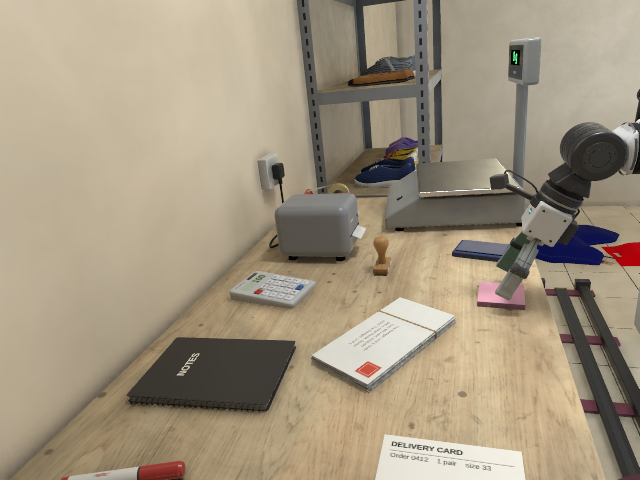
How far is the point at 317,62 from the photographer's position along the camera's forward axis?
1707 millimetres

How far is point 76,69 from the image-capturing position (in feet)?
2.14

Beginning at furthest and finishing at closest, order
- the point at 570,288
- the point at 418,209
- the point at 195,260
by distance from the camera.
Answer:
the point at 570,288 → the point at 418,209 → the point at 195,260

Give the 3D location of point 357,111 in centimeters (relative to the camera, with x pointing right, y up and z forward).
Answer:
(18.6, 63.8, 234.0)

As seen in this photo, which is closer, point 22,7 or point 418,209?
point 22,7

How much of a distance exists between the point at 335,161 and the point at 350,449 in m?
1.52

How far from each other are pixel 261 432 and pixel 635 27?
12.583 feet

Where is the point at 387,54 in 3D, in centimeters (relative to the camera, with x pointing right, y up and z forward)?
(46.2, 126.9, 322.1)

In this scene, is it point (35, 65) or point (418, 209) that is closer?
point (35, 65)

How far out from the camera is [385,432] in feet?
1.84

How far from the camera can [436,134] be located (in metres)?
2.38

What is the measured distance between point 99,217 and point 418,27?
3.721 feet

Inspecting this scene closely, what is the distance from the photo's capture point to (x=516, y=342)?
702mm

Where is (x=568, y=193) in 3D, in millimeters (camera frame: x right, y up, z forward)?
(375, 70, 711)

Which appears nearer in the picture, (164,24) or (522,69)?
(164,24)

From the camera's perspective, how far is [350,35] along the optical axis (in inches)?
86.24

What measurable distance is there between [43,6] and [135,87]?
182mm

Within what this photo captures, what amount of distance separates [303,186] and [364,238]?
1.524ft

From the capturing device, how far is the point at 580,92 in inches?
135.56

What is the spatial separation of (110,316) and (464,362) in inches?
20.85

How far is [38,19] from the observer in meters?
0.59

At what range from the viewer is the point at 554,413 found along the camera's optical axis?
56.2cm

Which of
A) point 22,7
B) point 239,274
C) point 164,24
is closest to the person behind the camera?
point 22,7
